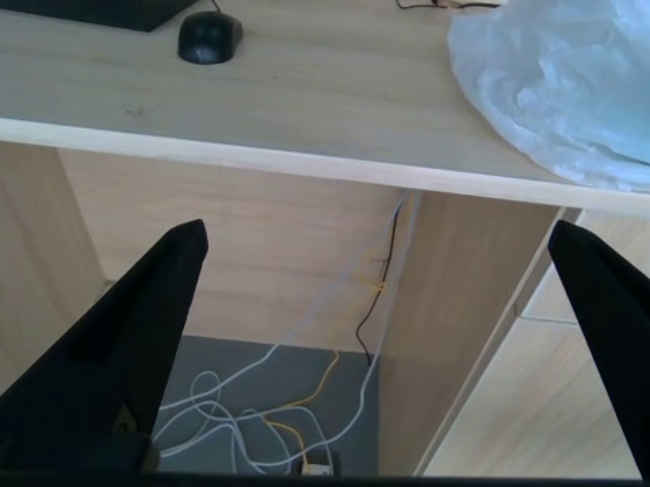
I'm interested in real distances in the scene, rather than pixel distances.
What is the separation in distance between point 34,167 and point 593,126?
0.964 meters

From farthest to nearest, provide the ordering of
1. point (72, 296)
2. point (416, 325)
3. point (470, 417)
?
point (72, 296) > point (416, 325) > point (470, 417)

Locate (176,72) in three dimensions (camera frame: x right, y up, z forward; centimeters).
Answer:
(-14.7, 17.2, 45.5)

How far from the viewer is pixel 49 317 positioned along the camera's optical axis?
0.997 m

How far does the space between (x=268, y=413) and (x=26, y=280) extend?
2.233ft

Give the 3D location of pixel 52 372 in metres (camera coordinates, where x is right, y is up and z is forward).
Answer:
(-0.047, -0.022, 0.078)

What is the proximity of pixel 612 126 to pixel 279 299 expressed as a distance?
101.6 centimetres

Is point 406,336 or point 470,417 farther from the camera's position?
point 406,336

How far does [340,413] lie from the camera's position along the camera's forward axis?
4.063 feet

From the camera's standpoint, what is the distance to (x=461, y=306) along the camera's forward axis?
0.634m

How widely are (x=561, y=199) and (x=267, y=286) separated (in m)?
0.945

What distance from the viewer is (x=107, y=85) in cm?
42.7

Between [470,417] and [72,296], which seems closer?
[470,417]

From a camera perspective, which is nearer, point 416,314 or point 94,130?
point 94,130

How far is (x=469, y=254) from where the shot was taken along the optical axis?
2.023ft

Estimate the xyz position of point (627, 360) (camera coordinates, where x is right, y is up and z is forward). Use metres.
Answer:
(0.066, -0.026, 0.091)

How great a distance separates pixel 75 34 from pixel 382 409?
106.6 centimetres

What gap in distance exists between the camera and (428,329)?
0.793m

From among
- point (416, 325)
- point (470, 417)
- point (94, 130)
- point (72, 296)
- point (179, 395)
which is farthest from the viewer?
point (179, 395)

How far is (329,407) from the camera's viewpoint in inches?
49.09

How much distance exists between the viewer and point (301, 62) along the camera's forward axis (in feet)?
1.596

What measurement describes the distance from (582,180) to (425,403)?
537 mm

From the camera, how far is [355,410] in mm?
1241
